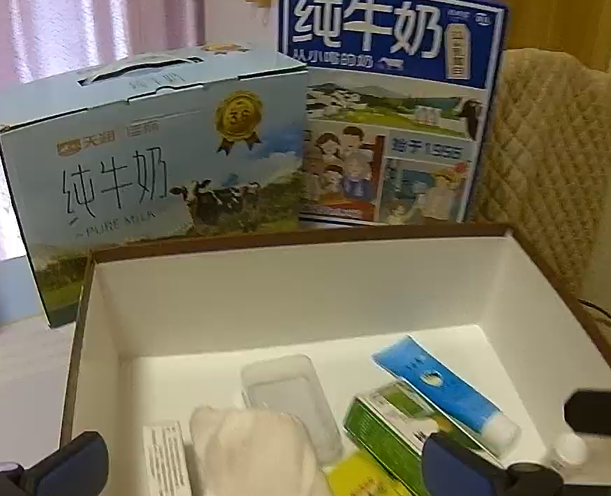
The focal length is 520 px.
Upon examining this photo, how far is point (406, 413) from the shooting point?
342mm

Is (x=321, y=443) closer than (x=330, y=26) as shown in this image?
Yes

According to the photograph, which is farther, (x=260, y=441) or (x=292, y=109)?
(x=292, y=109)

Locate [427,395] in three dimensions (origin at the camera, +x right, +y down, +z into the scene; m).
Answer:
(0.097, 0.114, 0.391)

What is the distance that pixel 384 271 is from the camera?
0.413m

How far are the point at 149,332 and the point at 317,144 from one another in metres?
0.270

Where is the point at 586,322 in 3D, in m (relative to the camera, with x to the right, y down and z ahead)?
(0.200, 0.047, 0.327)

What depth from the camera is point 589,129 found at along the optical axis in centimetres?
77.0

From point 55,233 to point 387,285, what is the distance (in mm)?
275

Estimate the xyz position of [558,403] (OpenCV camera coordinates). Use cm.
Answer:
(19.6, 11.3, 35.3)

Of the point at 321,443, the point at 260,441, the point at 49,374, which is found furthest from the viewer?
the point at 49,374

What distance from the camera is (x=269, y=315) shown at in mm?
416

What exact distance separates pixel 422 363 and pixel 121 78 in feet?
1.154

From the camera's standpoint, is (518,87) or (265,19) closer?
(518,87)

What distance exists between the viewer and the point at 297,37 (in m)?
0.487

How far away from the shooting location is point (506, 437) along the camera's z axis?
1.129 ft

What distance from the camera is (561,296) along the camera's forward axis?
0.353 m

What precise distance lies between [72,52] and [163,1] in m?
0.260

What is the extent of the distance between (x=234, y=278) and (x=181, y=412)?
0.364 ft

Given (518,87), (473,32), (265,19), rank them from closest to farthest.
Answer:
(473,32)
(518,87)
(265,19)

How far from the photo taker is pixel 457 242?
41.2cm

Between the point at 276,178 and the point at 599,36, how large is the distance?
2.210ft

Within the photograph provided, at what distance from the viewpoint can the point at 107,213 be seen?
41.2 cm
